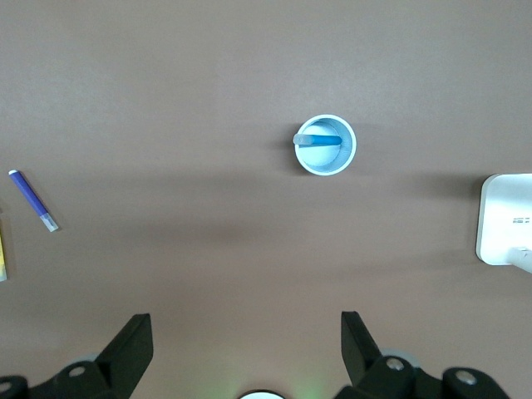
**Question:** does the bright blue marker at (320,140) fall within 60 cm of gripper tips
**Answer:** Yes

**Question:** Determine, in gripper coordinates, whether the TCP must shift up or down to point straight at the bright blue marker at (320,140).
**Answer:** Up

